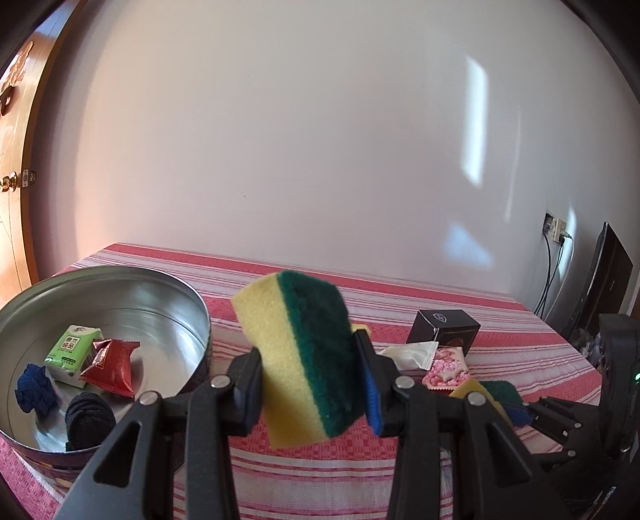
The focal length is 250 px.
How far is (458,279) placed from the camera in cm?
59.4

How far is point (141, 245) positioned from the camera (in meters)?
0.50

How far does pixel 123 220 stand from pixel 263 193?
387 millimetres

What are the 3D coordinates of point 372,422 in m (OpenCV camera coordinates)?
(0.018, 0.054, 0.069)

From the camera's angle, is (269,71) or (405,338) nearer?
(405,338)

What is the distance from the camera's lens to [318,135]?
464 millimetres

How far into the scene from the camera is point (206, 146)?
1.483 ft

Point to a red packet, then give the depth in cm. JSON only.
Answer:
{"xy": [112, 367], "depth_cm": 14.1}

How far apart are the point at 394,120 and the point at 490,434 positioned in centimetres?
55.5

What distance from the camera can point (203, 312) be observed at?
0.21 m

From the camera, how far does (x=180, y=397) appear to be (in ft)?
0.22

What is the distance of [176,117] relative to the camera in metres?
0.42

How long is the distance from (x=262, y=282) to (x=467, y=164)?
23.96 inches

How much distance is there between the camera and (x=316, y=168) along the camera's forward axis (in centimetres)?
48.7

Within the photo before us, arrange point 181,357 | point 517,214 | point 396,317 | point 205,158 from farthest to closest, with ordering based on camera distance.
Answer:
point 517,214 > point 205,158 > point 396,317 > point 181,357

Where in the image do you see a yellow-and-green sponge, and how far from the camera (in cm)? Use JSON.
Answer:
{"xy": [299, 353], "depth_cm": 8.4}

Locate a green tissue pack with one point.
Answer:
(72, 351)

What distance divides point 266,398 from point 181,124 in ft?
1.89

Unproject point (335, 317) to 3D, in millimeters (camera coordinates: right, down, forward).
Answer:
(7, 24, 101)

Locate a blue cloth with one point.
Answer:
(34,391)

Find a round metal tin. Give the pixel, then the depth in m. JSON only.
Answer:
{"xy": [187, 296], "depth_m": 0.241}
